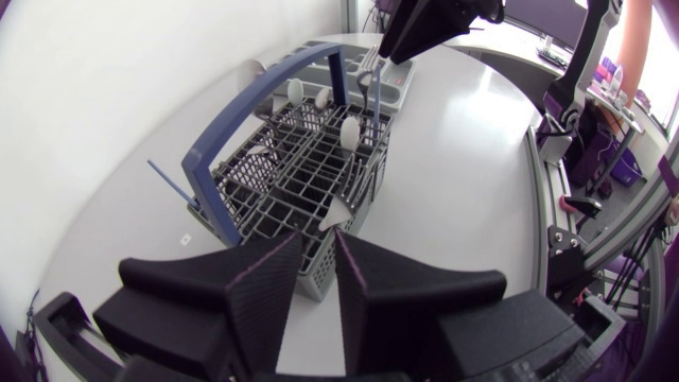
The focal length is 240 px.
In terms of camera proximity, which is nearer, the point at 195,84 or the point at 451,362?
the point at 451,362

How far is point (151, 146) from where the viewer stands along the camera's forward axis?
491 mm

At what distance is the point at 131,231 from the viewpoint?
32.8 cm

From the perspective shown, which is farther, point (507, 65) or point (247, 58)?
point (507, 65)

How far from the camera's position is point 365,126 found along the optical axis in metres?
0.274

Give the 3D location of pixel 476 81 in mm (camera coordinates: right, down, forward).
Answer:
(450, -281, 597)

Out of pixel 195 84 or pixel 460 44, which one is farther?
pixel 460 44

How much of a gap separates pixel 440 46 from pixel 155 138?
1.044 meters

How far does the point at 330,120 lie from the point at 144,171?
0.454 meters

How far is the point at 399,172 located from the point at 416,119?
161mm

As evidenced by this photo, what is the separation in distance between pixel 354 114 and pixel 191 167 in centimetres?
21.2

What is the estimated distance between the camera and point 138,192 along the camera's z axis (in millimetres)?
392

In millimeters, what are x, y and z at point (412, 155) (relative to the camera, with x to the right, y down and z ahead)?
(145, -31, 406)

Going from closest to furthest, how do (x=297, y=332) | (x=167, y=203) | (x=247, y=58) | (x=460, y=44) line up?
(x=297, y=332)
(x=167, y=203)
(x=247, y=58)
(x=460, y=44)

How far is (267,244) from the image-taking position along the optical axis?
8.0 centimetres

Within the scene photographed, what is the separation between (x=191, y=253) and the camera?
0.304 metres

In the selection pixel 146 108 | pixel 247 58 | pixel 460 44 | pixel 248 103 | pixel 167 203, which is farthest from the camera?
pixel 460 44

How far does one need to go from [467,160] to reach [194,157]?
42.3 cm

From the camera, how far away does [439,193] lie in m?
0.348

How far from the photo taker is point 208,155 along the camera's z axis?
130 millimetres

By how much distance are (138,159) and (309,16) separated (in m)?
0.983

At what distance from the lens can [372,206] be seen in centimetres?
34.4

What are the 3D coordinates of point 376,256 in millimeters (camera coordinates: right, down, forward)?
(14, 25, 69)
